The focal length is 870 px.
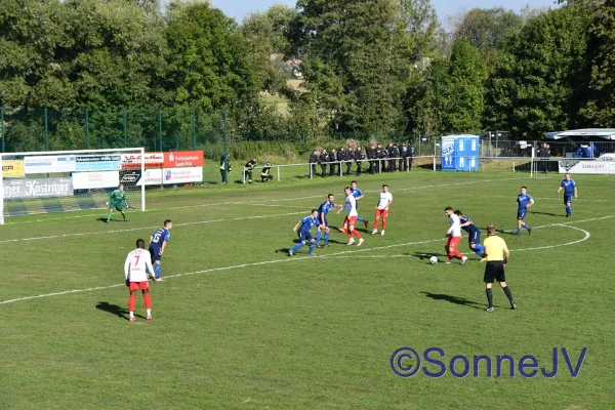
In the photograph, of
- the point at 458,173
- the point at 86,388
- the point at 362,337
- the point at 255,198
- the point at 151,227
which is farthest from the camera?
the point at 458,173

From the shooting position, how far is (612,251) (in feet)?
94.9

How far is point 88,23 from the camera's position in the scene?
230ft

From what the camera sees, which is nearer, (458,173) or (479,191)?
(479,191)

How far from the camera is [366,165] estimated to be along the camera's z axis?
227ft

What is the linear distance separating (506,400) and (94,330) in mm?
9312

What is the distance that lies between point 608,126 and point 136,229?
167 feet

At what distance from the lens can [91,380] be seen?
606 inches

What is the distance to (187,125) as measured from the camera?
55.2 metres

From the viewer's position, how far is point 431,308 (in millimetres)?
20734

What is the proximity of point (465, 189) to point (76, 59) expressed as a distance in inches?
1415

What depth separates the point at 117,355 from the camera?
17000 mm

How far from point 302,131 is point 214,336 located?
62204 mm

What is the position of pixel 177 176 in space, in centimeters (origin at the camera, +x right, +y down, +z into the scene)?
(-795, -173, 5322)

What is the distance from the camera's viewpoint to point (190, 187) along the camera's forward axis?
53906 millimetres

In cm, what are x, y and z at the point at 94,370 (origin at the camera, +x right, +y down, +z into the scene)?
(-392, 305, 1599)

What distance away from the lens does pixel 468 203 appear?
146 feet

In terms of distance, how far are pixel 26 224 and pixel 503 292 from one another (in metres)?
23.3

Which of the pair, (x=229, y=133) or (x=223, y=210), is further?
(x=229, y=133)

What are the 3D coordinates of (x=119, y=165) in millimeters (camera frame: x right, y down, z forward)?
(-9556, -2005, 44094)

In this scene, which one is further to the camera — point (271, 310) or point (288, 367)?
point (271, 310)

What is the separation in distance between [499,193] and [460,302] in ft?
96.6

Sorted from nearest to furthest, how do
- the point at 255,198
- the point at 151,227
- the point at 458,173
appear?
the point at 151,227, the point at 255,198, the point at 458,173
